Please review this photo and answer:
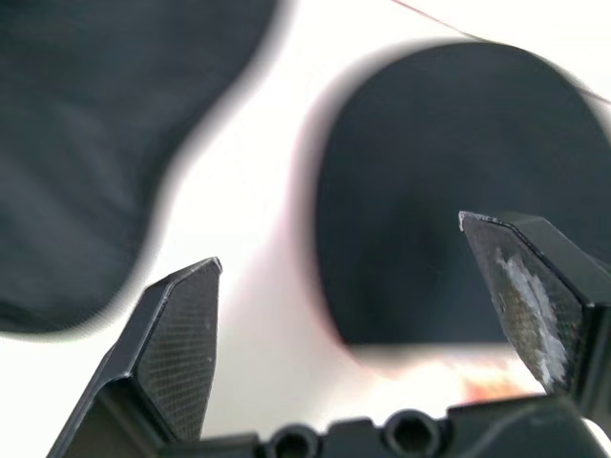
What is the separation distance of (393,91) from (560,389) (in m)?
0.158

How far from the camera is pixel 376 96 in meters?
0.189

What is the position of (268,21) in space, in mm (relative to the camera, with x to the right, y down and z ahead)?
(-17, -113, 203)

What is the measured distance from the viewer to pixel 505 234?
81 mm

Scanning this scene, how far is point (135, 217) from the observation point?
17.0cm

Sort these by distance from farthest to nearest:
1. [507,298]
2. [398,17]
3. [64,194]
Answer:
1. [398,17]
2. [64,194]
3. [507,298]

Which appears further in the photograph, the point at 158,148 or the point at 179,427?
the point at 158,148

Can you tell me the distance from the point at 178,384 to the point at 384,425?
1.56 inches

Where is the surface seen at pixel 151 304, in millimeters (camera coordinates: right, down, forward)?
(-29, 15, 74)

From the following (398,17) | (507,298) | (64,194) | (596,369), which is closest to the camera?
(596,369)

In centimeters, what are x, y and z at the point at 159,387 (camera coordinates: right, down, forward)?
(-2.5, 2.8, 6.6)

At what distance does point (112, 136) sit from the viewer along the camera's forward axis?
0.171m

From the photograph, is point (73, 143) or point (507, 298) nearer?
point (507, 298)

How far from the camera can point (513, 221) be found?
81 millimetres

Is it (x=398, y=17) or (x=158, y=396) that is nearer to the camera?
(x=158, y=396)

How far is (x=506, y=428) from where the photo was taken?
4.6 centimetres

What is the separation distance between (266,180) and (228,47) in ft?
0.241

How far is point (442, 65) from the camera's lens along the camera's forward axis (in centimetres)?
19.9

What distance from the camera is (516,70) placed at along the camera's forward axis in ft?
0.673

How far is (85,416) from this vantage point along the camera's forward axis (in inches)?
2.25

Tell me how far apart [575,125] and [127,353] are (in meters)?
0.236

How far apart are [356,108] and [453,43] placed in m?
0.081

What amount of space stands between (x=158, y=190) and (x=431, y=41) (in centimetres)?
17.2
